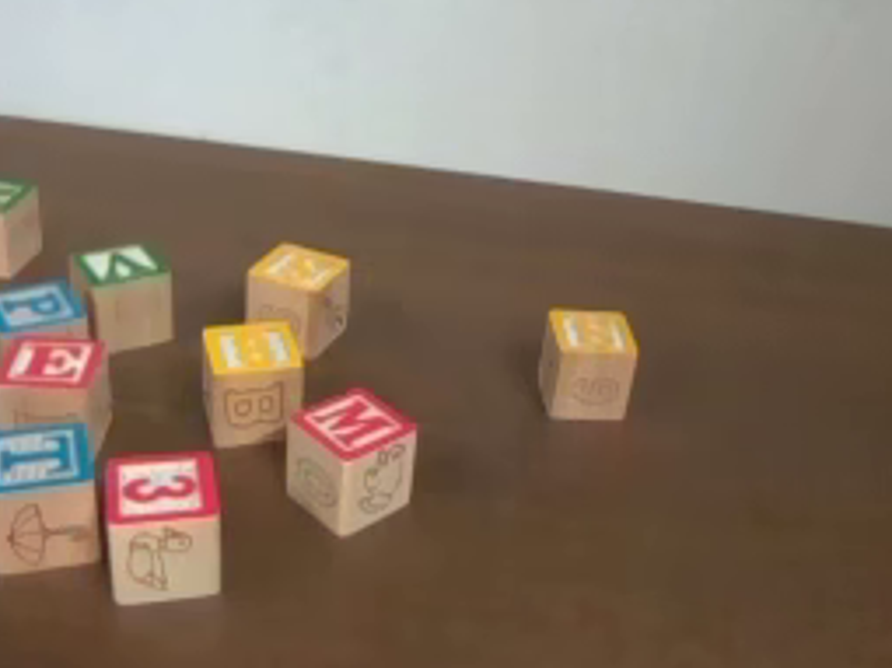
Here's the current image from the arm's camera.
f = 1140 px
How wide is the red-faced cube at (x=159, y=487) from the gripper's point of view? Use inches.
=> 1.2 inches
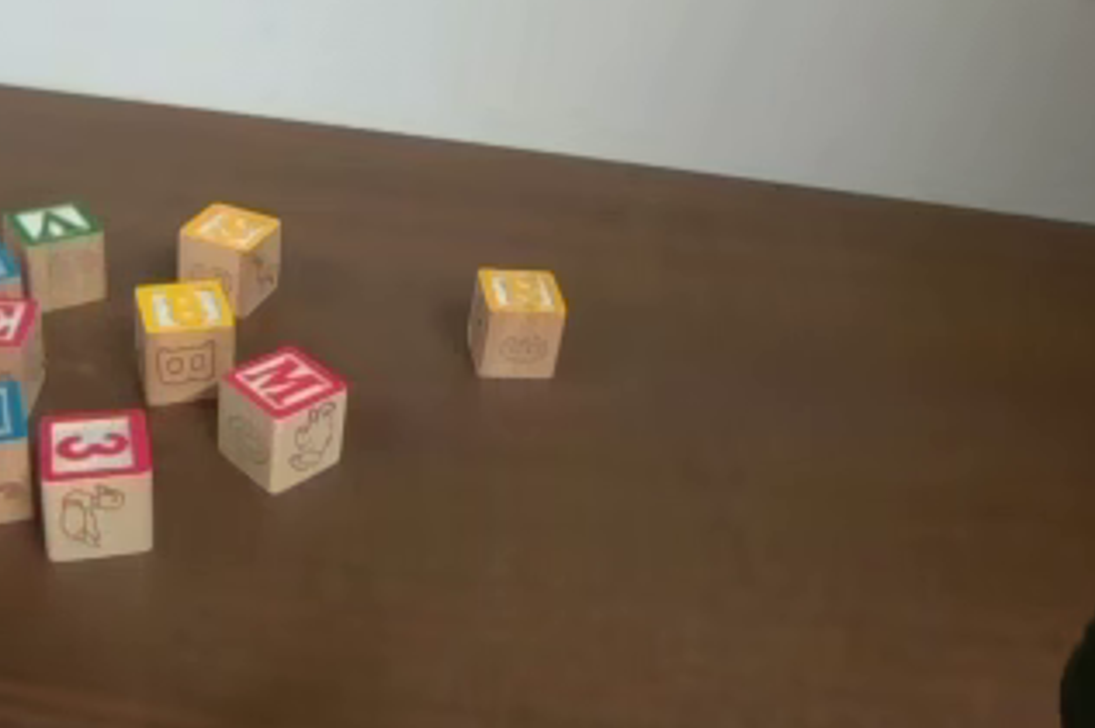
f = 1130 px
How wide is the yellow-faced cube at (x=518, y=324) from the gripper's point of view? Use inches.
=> 1.4 inches
